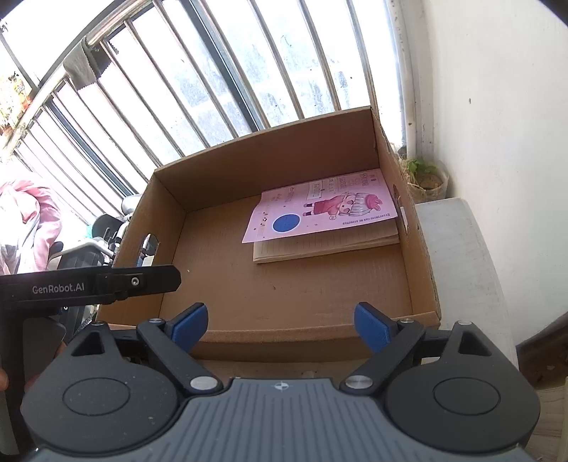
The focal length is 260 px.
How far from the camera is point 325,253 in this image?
0.351 metres

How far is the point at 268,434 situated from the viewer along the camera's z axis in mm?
42

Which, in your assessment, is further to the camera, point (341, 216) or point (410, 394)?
point (341, 216)

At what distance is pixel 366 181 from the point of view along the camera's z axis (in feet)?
1.272

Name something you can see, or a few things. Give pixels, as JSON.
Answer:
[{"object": "box", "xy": [419, 245]}]

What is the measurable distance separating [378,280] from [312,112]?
736 mm

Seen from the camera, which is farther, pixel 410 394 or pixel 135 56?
pixel 135 56

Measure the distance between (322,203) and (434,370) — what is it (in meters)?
0.339

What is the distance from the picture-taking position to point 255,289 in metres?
0.356

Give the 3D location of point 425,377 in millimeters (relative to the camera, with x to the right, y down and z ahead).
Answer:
(36, 33, 55)

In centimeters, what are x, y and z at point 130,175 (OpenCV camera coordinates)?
(-75.1, -35.0, 113.7)

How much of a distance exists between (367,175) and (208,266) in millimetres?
289

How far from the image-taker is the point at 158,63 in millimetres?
678

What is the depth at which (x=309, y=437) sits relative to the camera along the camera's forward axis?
4.1cm

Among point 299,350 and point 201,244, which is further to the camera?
point 201,244

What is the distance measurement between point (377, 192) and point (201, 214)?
1.050ft

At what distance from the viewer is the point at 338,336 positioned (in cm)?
18.9

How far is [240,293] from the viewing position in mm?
361
